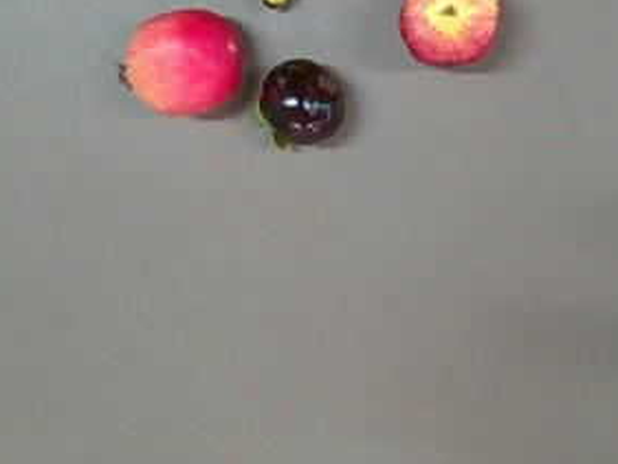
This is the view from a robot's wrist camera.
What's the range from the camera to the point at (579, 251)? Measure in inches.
roughly 24.4 inches
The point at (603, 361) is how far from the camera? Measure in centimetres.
roughly 63.0 centimetres
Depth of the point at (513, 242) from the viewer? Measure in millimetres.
roughly 628 millimetres
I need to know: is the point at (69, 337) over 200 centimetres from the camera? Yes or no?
no
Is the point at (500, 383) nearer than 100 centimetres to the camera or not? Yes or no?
yes
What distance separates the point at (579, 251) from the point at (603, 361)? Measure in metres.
roughly 0.087 metres
